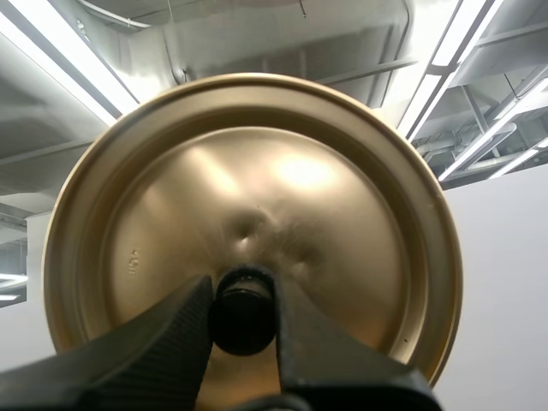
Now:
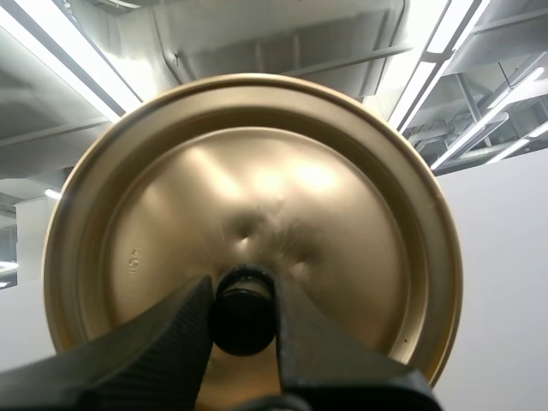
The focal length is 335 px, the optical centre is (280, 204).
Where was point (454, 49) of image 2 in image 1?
[459, 61]
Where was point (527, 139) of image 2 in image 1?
[536, 150]
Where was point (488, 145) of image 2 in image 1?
[496, 156]
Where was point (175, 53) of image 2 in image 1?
[183, 69]
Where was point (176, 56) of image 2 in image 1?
[185, 72]
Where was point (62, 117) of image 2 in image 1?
[74, 133]
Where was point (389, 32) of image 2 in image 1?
[394, 46]
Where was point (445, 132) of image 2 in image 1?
[452, 143]
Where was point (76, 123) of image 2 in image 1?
[87, 139]
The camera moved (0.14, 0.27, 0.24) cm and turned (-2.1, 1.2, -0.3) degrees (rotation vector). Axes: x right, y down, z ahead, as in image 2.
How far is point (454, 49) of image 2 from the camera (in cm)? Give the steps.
In image 1: (459, 61)
Lens distortion: small
Corrected for the turn = (459, 61) rotated by (2.1, -1.2, 0.3) degrees = (454, 49)
Parallax in x = 454 - 454 = 0 px, too small to triangulate
Estimated depth ≈ 201.3 cm
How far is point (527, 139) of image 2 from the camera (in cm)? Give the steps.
In image 1: (536, 150)
Lens distortion: small
Corrected for the turn = (536, 150) rotated by (2.1, -1.2, 0.3) degrees = (527, 140)
Parallax in y = 140 - 139 = 1 px, too small to triangulate
Estimated depth ≈ 422.8 cm
